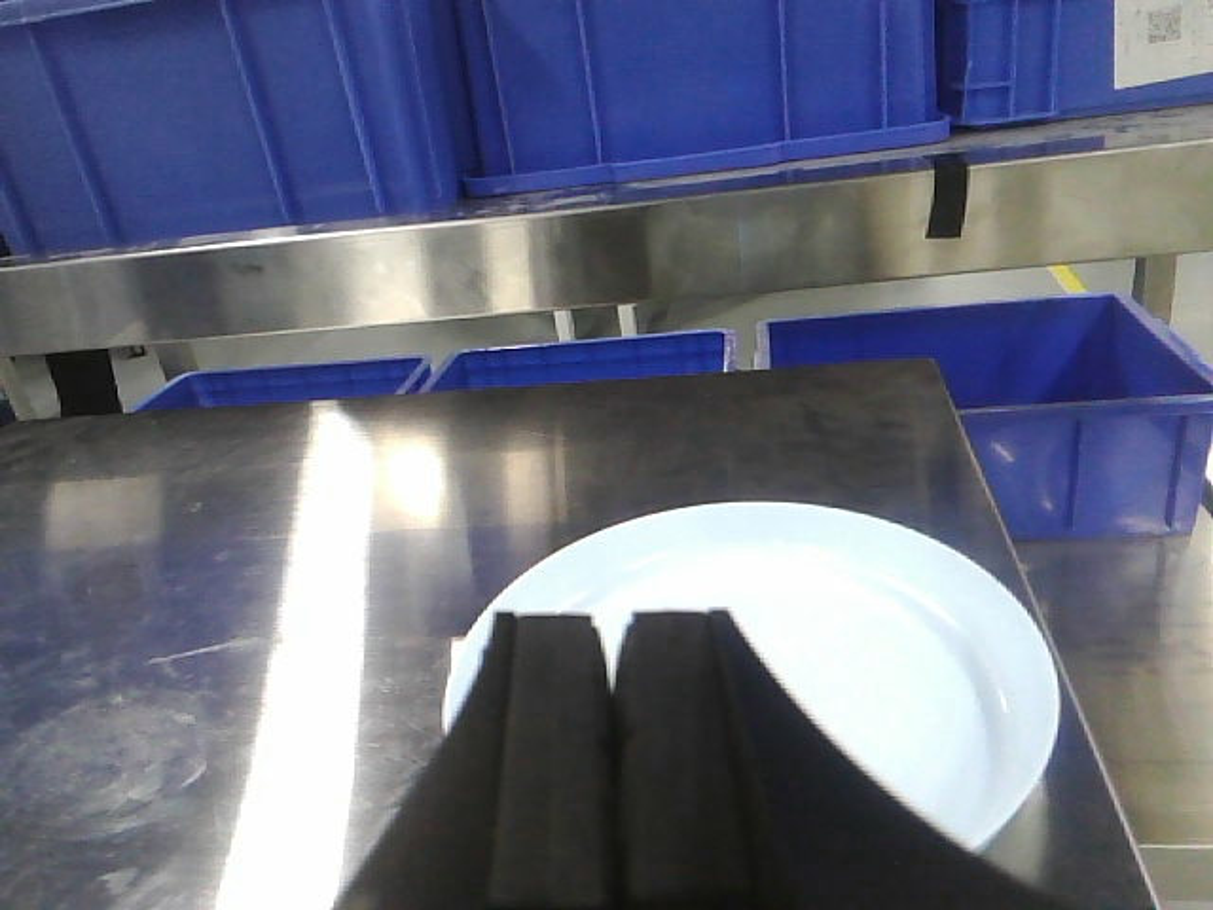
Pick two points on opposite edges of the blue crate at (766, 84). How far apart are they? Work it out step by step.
Physical span ≈ 32.8 cm
Edge pixels: (473, 97), (933, 78)
Span in pixels = √((933 − 473)² + (97 − 78)²) = 460 px
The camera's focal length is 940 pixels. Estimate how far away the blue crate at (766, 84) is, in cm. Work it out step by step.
Depth = focal length × physical span / span in pixels = 940 × 32.8 / 460 = 67.0 cm
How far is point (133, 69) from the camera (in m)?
0.590
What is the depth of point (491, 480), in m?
0.477
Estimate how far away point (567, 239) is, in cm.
54.2
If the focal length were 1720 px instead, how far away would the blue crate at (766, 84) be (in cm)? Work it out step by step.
Depth = focal length × physical span / span in pixels = 1720 × 32.8 / 460 = 122.6 cm
